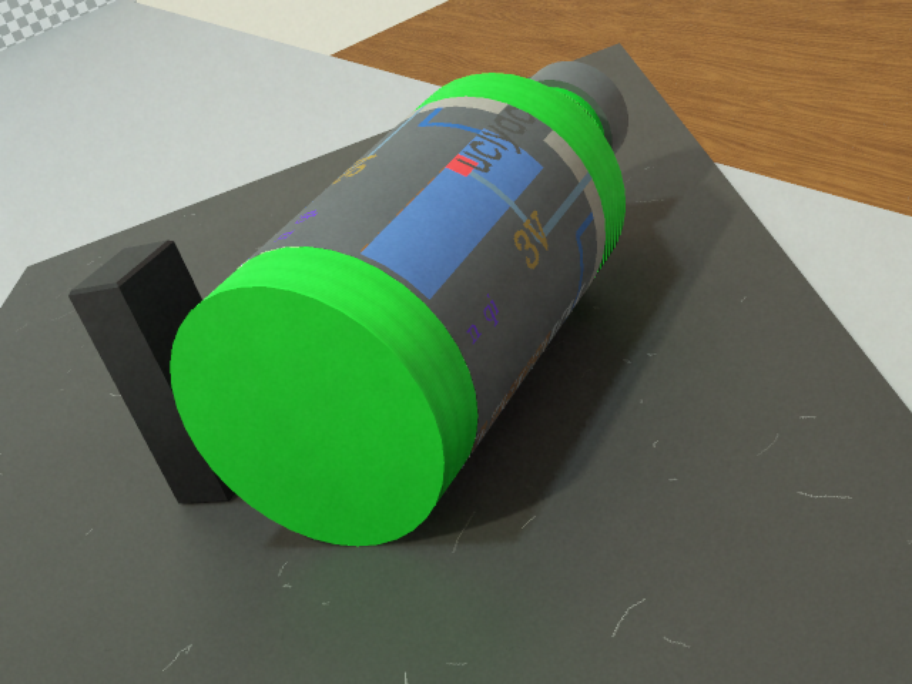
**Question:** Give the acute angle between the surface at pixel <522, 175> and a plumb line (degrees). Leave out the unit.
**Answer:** 33

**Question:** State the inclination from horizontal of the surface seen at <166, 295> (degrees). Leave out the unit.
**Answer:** 90

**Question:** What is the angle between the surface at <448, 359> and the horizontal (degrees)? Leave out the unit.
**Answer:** 82

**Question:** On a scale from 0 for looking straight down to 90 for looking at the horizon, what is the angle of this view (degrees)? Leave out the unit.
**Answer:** 67

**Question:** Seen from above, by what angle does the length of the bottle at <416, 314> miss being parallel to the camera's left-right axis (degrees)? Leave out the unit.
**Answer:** 64

